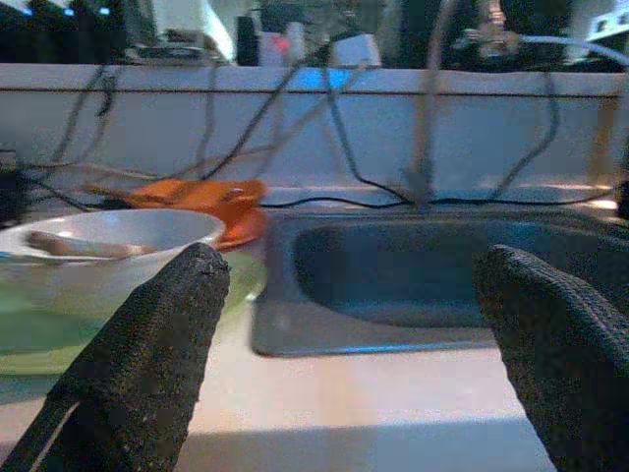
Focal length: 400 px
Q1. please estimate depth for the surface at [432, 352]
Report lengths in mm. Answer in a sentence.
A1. The surface at [432, 352] appears at a camera distance of 277 mm.

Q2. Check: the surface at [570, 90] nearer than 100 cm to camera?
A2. Yes

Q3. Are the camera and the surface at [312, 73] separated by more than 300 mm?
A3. Yes

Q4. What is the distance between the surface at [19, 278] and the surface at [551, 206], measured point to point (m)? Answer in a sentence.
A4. The direct distance between the surface at [19, 278] and the surface at [551, 206] works out to 0.796 m.

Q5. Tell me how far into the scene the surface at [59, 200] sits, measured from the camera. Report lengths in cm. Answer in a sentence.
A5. The surface at [59, 200] lies at roughly 66.0 cm from the camera.

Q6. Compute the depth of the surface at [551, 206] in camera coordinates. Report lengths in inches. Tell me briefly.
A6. The surface at [551, 206] is at a depth of 29.1 in.

